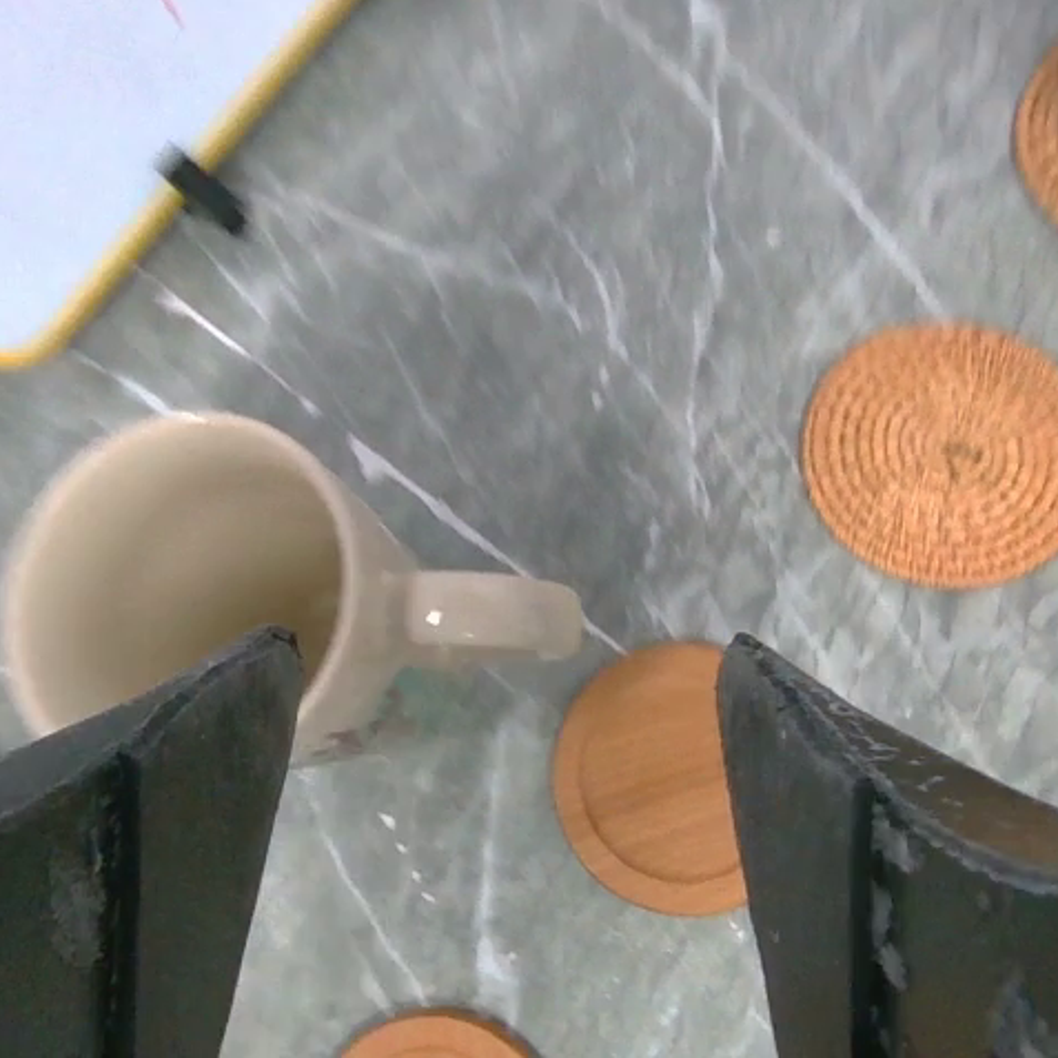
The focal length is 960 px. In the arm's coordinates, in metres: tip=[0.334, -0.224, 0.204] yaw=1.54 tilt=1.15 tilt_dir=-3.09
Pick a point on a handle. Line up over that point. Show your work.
Handle: pixel (477, 615)
Going straight down, the gripper lands at: (617, 720)
Offset right in the picture ~ -0.024 m
Offset up in the picture ~ 0.017 m
Picture right, in the arm's axes = (cos(yaw), sin(yaw)) = (cos(1.54), sin(1.54)) = (0.031, 1.000)
Picture up, in the arm's axes = (-sin(yaw), cos(yaw)) = (-1.000, 0.031)
Move = offset right * picture right + offset up * picture up = -0.024 * (0.031, 1.000) + 0.017 * (-1.000, 0.031) = (-0.018, -0.023) m
New position = tip + move = (0.334, -0.224) + (-0.018, -0.023) = (0.316, -0.247) m
Length of the move = sqrt((-0.018)**2 + (-0.023)**2) = 0.029 m
Lined up before the move (within 0.02 m)? 0.029 >= 0.02, so no
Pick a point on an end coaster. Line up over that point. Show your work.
End coaster: pixel (639, 779)
Going straight down, the gripper lands at: (617, 720)
Offset right in the picture ~ 0.007 m
Offset up in the picture ~ -0.021 m
Picture right, in the arm's axes = (cos(yaw), sin(yaw)) = (cos(1.54), sin(1.54)) = (0.031, 1.000)
Picture up, in the arm's axes = (-sin(yaw), cos(yaw)) = (-1.000, 0.031)
Move = offset right * picture right + offset up * picture up = 0.007 * (0.031, 1.000) + (-0.021) * (-1.000, 0.031) = (0.021, 0.006) m
New position = tip + move = (0.334, -0.224) + (0.021, 0.006) = (0.355, -0.218) m
Length of the move = sqrt(0.021**2 + 0.006**2) = 0.022 m
Lined up before the move (within 0.02 m)? 0.022 >= 0.02, so no
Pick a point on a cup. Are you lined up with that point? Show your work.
Cup: pixel (196, 537)
Going straight down, the gripper lands at: (617, 720)
Offset right in the picture ~ -0.116 m
Offset up in the picture ~ 0.046 m
Picture right, in the arm's axes = (cos(yaw), sin(yaw)) = (cos(1.54), sin(1.54)) = (0.031, 1.000)
Picture up, in the arm's axes = (-sin(yaw), cos(yaw)) = (-1.000, 0.031)
Move = offset right * picture right + offset up * picture up = -0.116 * (0.031, 1.000) + 0.046 * (-1.000, 0.031) = (-0.050, -0.115) m
New position = tip + move = (0.334, -0.224) + (-0.050, -0.115) = (0.284, -0.339) m
Length of the move = sqrt((-0.050)**2 + (-0.115)**2) = 0.125 m
Lined up (within 0.02 m)? 0.125 >= 0.02, so no
